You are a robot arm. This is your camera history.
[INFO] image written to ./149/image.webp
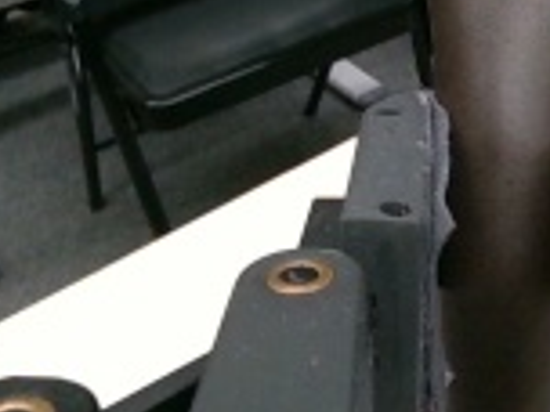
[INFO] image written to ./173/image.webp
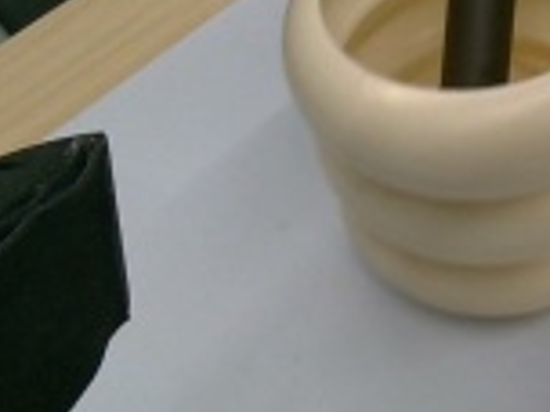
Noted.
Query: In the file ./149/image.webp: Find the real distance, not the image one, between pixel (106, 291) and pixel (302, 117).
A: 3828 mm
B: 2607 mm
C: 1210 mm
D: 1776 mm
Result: C: 1210 mm
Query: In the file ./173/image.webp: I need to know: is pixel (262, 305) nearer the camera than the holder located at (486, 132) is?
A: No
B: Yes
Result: A: No
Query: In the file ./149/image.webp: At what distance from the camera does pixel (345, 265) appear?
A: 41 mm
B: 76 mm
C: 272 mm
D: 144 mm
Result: B: 76 mm
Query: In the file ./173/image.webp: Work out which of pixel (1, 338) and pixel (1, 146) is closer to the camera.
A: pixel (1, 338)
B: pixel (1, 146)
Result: A: pixel (1, 338)
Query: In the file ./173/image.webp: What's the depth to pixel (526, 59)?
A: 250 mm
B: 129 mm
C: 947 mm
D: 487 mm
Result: A: 250 mm
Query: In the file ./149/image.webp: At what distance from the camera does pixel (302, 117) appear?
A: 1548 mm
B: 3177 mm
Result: A: 1548 mm
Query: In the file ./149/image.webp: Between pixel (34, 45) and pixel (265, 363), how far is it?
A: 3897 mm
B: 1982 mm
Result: B: 1982 mm
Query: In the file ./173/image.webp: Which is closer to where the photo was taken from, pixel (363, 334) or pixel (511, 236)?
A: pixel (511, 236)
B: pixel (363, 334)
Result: A: pixel (511, 236)
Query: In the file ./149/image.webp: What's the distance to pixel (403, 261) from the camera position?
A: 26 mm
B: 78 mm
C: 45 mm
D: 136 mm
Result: B: 78 mm
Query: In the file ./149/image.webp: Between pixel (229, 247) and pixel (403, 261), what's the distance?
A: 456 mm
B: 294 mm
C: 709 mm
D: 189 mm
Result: B: 294 mm
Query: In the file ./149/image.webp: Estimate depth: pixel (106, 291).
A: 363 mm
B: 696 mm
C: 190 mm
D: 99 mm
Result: A: 363 mm
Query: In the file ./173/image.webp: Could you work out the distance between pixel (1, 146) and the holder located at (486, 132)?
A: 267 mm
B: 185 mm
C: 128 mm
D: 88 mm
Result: A: 267 mm
